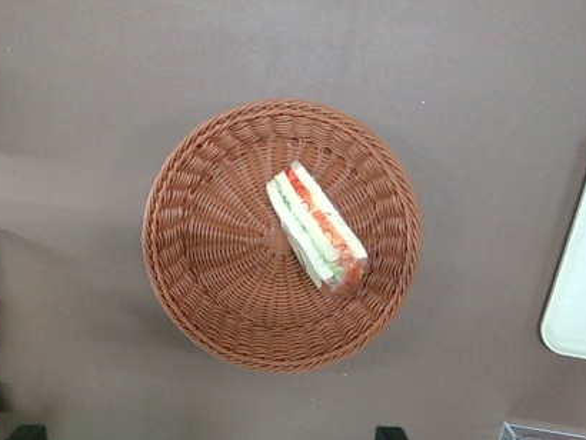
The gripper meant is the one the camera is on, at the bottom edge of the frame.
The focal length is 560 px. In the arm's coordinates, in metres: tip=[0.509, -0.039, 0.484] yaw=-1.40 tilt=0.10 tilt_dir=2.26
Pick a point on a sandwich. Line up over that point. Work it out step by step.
Sandwich: at (316, 226)
Where the gripper would land: (277, 220)
Offset right in the picture ≈ 0.041 m
Offset up in the picture ≈ 0.000 m
Picture right, in the arm's axes = (cos(yaw), sin(yaw)) = (cos(-1.40), sin(-1.40)) = (0.170, -0.985)
Picture up, in the arm's axes = (-sin(yaw), cos(yaw)) = (0.985, 0.170)
Move = offset right · picture right + offset up · picture up = 0.041 · (0.170, -0.985) + 0.000 · (0.985, 0.170) = (0.007, -0.040) m
New position = tip + move = (0.509, -0.039) + (0.007, -0.040) = (0.516, -0.079) m
Length of the move = √(0.007² + (-0.040)²) = 0.041 m
Lined up before the move (within 0.02 m)? 0.041 ≥ 0.02, so no
